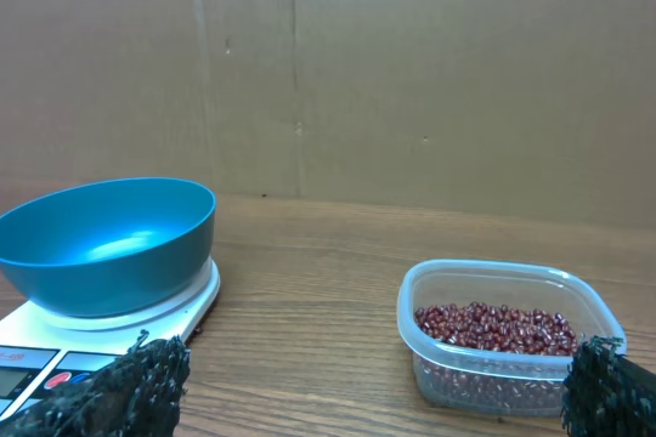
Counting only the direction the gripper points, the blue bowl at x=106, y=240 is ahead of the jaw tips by 27.4 centimetres.
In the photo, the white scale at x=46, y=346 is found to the left of the gripper.
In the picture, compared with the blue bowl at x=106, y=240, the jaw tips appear lower.
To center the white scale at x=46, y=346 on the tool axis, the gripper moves 26.0 centimetres left and 14.6 centimetres down.
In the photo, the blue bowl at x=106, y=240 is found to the left of the gripper.
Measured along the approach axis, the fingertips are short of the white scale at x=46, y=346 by 16.0 centimetres.
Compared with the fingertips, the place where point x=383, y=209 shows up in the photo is higher.
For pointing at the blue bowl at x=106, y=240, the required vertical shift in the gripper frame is down.
